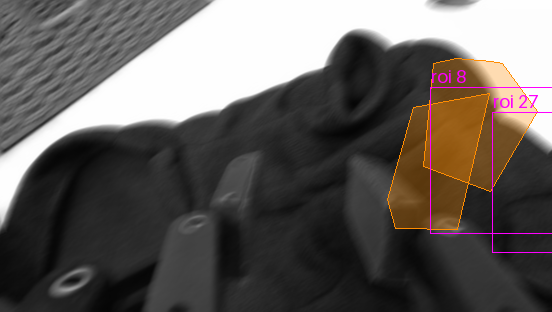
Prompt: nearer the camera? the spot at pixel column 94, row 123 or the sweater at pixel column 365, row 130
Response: The sweater at pixel column 365, row 130.

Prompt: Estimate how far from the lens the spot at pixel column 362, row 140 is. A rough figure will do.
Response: 6 inches.

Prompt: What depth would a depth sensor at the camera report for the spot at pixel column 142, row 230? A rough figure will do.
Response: 8 inches.

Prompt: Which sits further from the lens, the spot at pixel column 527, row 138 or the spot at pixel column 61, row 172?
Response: The spot at pixel column 61, row 172.

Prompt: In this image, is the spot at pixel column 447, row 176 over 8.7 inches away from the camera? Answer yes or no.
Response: No.

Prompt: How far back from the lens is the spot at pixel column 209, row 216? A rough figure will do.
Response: 3 inches.

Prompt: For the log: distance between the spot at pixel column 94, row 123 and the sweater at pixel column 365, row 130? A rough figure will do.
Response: 11 inches.

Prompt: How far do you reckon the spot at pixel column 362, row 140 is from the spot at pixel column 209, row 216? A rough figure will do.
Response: 4 inches.

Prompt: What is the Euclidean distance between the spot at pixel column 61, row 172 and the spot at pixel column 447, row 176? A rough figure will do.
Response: 10 inches.

